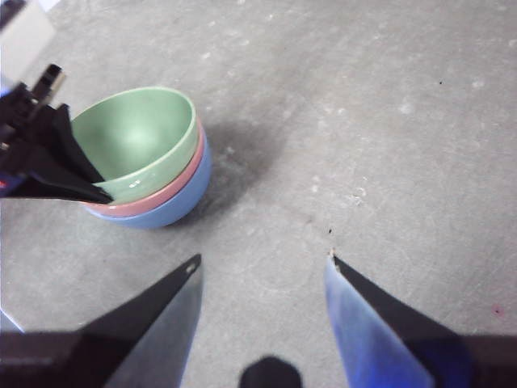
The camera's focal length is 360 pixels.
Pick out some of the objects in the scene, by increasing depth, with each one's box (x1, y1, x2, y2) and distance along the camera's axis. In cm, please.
- pink bowl: [83, 120, 204, 217]; 32.7 cm
- blue bowl: [85, 134, 212, 229]; 35.8 cm

